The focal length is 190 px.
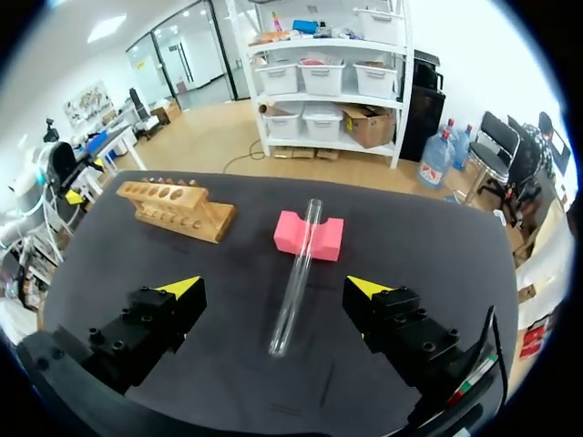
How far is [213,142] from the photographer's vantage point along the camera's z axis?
214.3 centimetres

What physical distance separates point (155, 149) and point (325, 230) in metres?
3.161

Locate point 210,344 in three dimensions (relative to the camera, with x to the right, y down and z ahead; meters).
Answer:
(-0.085, 0.164, 0.186)

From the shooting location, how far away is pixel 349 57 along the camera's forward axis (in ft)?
3.752

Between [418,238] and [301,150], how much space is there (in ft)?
5.021

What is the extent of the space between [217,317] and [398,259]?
9.93 inches

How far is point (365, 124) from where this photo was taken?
1.192 m

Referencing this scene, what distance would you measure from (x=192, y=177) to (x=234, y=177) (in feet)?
0.362

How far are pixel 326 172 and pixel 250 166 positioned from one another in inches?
26.67

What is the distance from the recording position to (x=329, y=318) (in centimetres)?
19.4

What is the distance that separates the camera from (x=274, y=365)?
16.5 centimetres

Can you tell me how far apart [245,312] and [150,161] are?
282.7cm

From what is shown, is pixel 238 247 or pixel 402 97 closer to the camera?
pixel 238 247

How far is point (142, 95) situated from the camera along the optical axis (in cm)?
258.0

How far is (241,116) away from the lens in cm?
251.1

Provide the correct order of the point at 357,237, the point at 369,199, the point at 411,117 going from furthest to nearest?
the point at 411,117 > the point at 369,199 > the point at 357,237

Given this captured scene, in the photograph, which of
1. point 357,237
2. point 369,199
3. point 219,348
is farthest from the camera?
point 369,199

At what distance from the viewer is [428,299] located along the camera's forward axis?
0.177 m

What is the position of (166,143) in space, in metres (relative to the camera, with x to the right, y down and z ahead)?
(-1.768, -1.071, 2.492)

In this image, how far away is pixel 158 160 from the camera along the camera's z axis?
218.4cm

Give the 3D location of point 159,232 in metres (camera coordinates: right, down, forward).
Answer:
(-0.227, 0.039, 0.313)

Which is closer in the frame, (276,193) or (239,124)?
(276,193)
